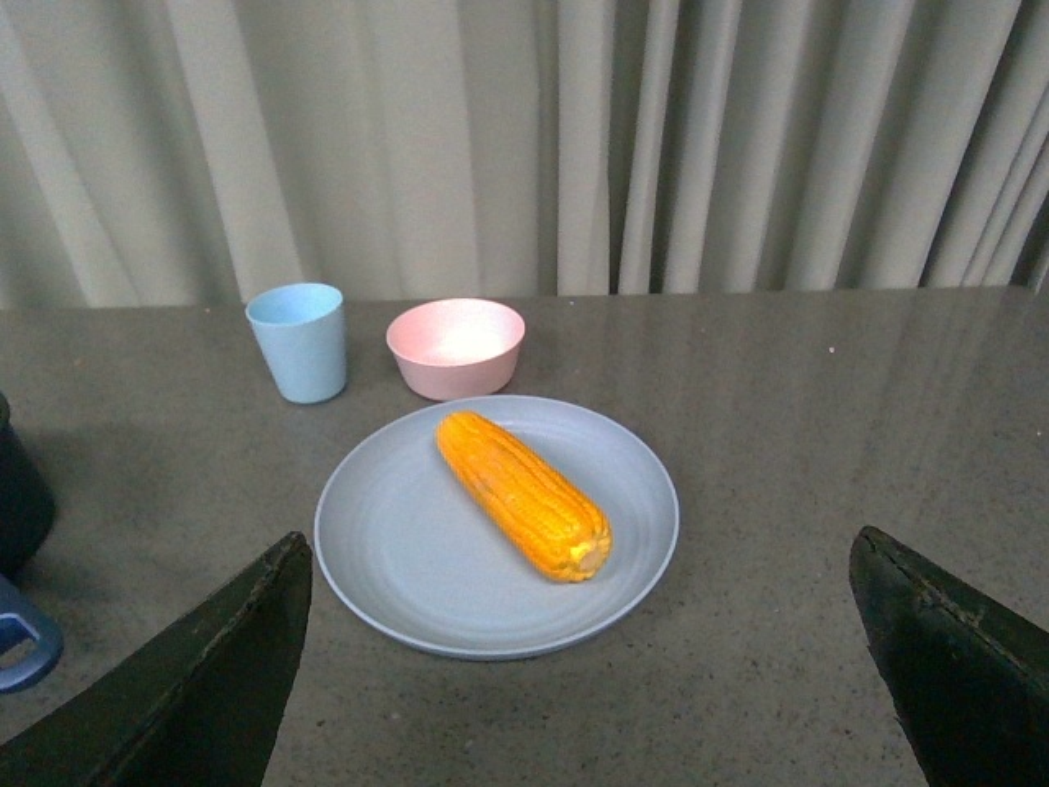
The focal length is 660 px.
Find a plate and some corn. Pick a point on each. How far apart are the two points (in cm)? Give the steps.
Plate: pixel (426, 559), depth ≈ 39.9 cm
Corn: pixel (523, 494), depth ≈ 38.7 cm
Gap in the image plane ≈ 7.2 cm
Depth gap = 39.9 - 38.7 = 1.2 cm
Straight-line distance = √(gap in the image plane² + depth gap²) = √(7.2² + 1.2²) = 7.3 cm
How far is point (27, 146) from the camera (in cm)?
62.7
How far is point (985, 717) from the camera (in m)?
0.074
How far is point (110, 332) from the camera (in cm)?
67.7
